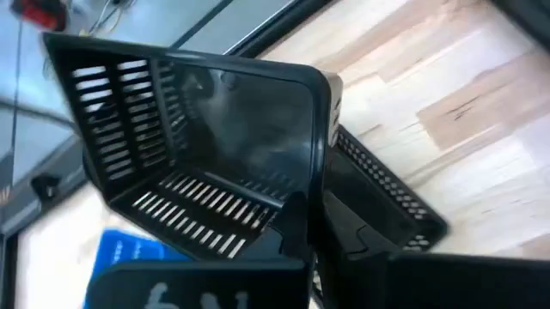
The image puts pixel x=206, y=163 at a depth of 18.7 centimeters.
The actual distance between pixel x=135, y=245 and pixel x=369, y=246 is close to 34.8 centimeters.
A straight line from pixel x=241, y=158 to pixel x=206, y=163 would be 3.0 centimeters long.
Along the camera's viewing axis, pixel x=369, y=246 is 6.3 centimeters out.
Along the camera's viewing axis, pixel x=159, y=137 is 19.0 centimeters out.
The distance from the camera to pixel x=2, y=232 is 60.3 centimeters.
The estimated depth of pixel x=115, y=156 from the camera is 17.3 centimeters.
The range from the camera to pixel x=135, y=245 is 33.8 centimeters.
